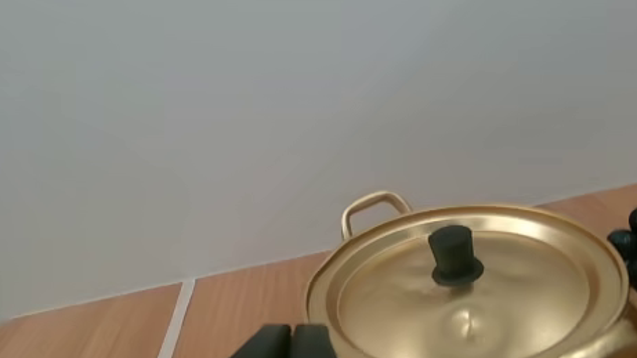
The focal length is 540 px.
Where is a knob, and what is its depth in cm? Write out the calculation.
Pixel: (459, 267)
Edge pixels: (452, 225), (459, 285)
Size in the image = √((459 − 452)² + (285 − 225)²) = 60 px
True size ≈ 3.2 cm
Depth = focal length × true size / size in the image = 540 × 3.2 / 60 = 28.8 cm
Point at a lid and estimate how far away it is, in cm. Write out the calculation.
Pixel: (456, 299)
Edge pixels: (310, 283), (619, 314)
Size in the image = √((619 − 310)² + (314 − 283)²) = 311 px
True size ≈ 16.4 cm
Depth = focal length × true size / size in the image = 540 × 16.4 / 311 = 28.5 cm
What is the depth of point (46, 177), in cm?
45.9
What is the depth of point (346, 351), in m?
0.26
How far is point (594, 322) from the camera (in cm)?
23.8
